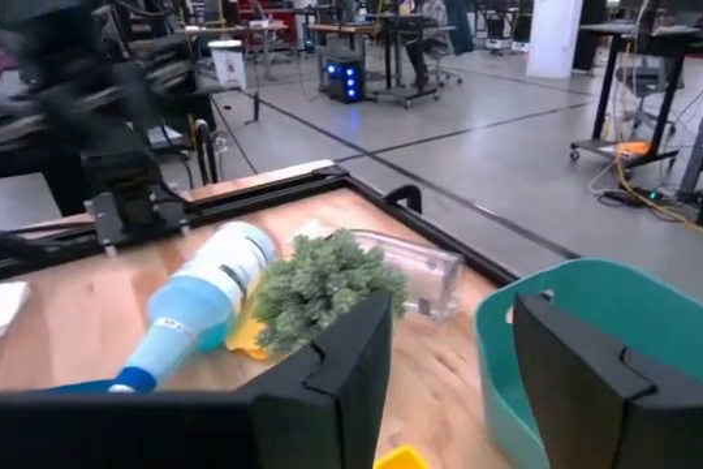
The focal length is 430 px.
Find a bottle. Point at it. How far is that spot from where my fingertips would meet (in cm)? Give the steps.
Where the fingertips would meet: pixel (455, 308), depth ≈ 10.9 cm
Bottle: pixel (195, 304), depth ≈ 43.9 cm
Ahead = object depth - fingertip depth = 43.9 - 10.9 = 33.0 cm
Right of the fingertips ≈ -23.8 cm
Down from the fingertips ≈ 5.2 cm
Distance = √(ahead² + right² + down²) = √(33.0² + (-23.8)² + 5.2²) = 41.0 cm
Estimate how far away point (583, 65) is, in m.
6.433
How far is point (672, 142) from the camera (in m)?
3.449
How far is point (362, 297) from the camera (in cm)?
37.9
